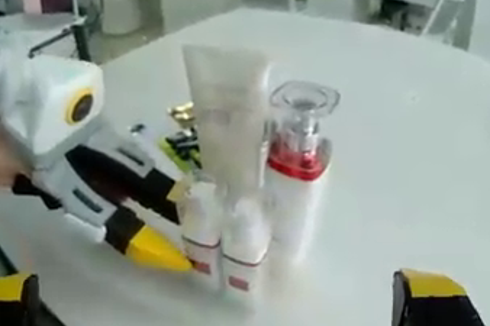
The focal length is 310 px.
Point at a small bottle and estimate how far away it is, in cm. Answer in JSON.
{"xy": [244, 238], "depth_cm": 17.5}
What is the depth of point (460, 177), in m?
0.321
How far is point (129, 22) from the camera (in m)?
3.584
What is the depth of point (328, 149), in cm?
19.6
